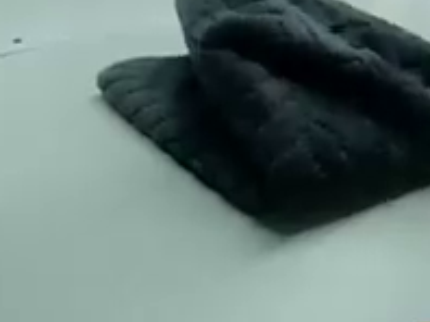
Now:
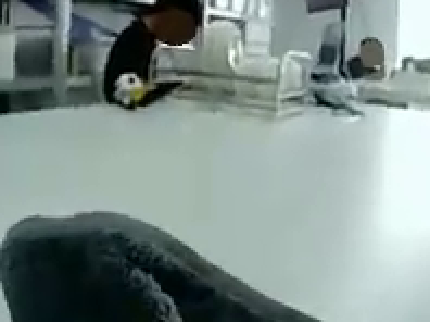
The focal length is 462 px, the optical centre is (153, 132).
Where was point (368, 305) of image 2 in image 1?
out of view
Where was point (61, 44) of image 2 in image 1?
out of view
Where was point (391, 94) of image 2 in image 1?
out of view
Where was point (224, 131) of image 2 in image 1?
out of view
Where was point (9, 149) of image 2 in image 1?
out of view
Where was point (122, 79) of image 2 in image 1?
out of view
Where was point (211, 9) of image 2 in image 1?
out of view
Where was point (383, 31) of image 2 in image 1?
out of view
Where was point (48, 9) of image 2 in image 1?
out of view
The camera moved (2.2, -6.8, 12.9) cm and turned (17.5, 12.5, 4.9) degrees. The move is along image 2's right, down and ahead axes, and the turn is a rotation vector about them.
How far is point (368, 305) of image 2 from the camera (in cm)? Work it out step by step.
Match in image 1: out of view, so can't triangulate
Depth by eye ~ 30.7 cm
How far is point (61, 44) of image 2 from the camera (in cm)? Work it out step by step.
Match in image 1: out of view, so can't triangulate
Depth by eye ~ 243.7 cm
